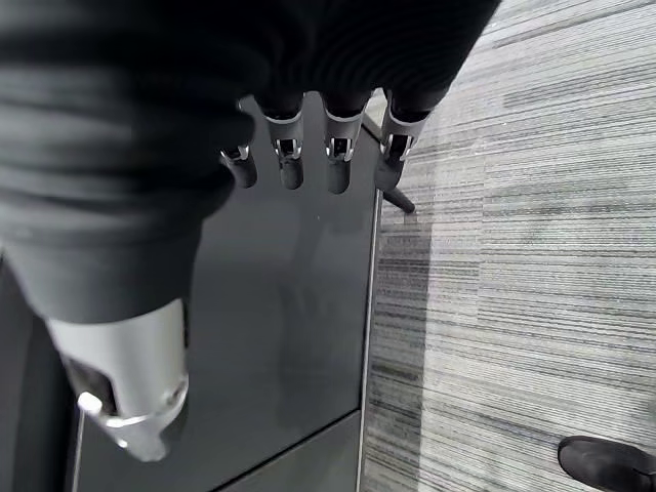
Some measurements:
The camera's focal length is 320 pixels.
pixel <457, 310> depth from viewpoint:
57.1 centimeters
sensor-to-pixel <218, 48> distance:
5.7 centimeters
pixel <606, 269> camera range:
46.3 centimeters
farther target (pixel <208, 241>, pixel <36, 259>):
Pixel <208, 241>
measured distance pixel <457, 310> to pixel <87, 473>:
54.7 centimeters
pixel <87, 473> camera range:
17.4 centimeters
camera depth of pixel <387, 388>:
63.0 centimeters
